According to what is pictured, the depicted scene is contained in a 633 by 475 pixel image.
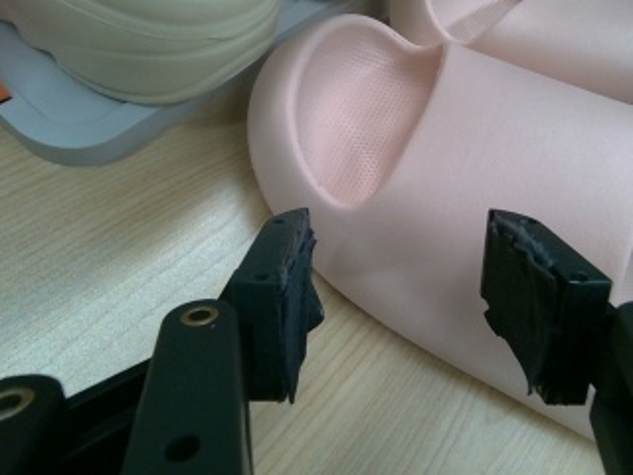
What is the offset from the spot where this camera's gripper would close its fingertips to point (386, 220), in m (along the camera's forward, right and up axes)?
(0.026, 0.002, 0.007)

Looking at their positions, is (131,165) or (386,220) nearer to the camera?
(386,220)

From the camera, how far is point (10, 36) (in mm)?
164

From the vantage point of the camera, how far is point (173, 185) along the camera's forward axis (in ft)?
0.552

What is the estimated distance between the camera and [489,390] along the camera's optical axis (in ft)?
0.551

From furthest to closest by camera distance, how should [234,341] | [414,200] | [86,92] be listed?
[86,92], [414,200], [234,341]

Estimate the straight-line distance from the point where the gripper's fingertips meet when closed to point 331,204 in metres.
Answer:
0.036

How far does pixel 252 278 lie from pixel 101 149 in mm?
110

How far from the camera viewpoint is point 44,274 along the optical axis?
0.147m

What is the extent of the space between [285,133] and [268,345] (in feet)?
0.285

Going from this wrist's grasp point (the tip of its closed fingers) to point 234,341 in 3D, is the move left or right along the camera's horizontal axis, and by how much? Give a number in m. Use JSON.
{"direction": "left", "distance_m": 0.033}

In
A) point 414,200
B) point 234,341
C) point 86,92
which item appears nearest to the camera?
point 234,341

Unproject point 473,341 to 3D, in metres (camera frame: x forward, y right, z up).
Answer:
(0.143, 0.054, -0.036)

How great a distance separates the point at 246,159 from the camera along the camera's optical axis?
0.589 ft

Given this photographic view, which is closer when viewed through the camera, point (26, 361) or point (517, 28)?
point (26, 361)

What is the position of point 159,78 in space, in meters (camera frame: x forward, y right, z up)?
(0.151, -0.053, 0.054)

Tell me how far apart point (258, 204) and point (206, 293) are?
0.040 meters

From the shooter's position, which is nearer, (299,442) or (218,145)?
(299,442)

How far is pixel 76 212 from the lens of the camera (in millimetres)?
156

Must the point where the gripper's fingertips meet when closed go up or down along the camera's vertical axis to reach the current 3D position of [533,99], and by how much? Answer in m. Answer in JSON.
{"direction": "up", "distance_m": 0.049}

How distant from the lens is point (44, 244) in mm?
150

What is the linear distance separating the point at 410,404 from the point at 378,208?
0.253 ft

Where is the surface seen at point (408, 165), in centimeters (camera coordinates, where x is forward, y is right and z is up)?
(13.5, 3.0, 2.3)

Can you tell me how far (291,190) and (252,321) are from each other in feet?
0.257

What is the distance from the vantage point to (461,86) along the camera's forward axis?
145 mm

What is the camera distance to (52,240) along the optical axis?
15.1 centimetres

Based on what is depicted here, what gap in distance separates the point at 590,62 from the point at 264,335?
0.175 meters
